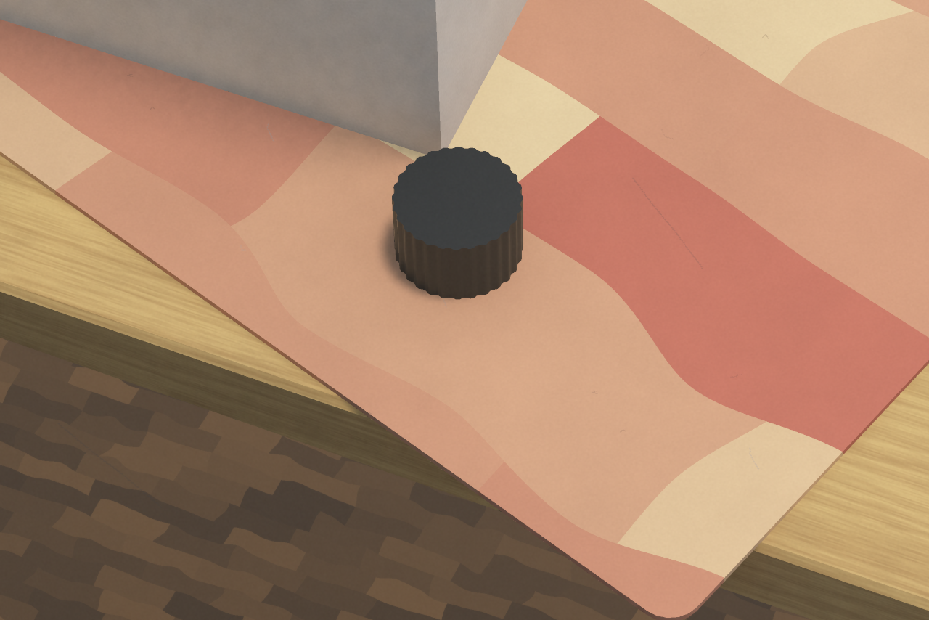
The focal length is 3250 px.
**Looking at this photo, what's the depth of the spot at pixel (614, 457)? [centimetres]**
86.9 centimeters

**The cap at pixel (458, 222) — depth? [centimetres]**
88.8 centimeters

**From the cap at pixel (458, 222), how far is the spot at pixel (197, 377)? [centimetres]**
8.5 centimeters

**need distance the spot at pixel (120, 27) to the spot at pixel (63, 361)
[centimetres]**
96.8 centimeters

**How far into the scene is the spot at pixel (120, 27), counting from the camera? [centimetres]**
94.3 centimeters

